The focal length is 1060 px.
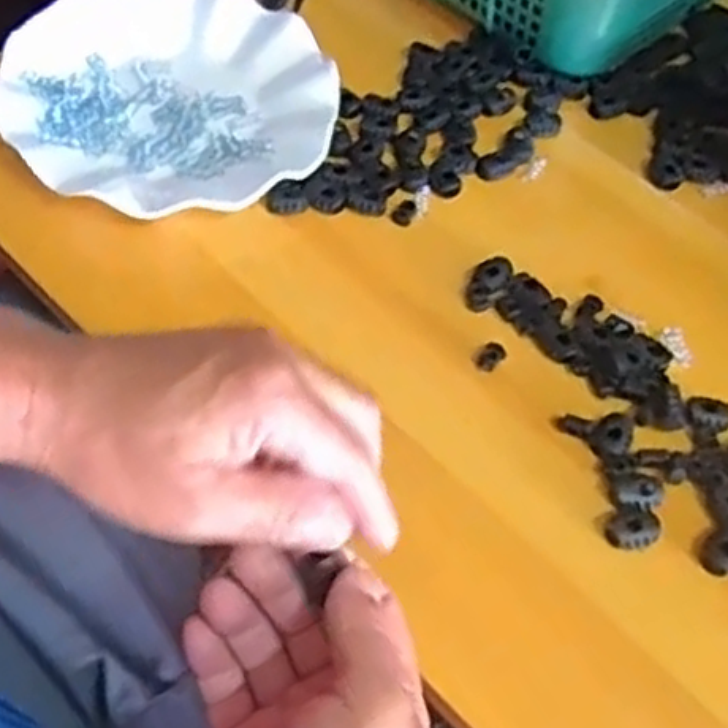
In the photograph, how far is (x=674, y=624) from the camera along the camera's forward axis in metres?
0.46

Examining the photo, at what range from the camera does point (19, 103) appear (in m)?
0.55

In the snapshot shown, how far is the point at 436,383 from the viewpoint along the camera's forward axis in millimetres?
512

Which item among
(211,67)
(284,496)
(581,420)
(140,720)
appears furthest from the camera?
(211,67)

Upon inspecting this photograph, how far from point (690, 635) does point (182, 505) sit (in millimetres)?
233

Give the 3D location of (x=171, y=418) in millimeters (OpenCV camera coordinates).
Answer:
(-63, 18, 346)

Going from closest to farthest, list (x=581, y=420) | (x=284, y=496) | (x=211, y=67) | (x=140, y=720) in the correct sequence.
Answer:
(x=284, y=496) < (x=140, y=720) < (x=581, y=420) < (x=211, y=67)

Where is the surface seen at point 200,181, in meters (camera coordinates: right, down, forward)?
(-0.088, -0.098, 0.554)

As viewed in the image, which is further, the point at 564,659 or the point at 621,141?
the point at 621,141

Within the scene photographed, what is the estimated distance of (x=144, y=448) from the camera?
343 millimetres

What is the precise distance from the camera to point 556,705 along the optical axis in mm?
460

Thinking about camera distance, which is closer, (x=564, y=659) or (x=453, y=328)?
(x=564, y=659)

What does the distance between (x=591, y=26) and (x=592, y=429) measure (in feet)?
0.83

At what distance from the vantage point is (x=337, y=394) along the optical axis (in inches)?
15.53

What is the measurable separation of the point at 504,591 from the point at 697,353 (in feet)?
0.50

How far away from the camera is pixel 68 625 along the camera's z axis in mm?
462

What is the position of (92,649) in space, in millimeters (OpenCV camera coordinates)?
(-117, 123, 458)

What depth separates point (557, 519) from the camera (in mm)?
485

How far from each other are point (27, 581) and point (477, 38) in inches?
16.05

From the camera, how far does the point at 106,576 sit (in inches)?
19.48

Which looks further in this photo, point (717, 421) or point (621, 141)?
point (621, 141)

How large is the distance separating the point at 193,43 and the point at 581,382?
0.30 metres
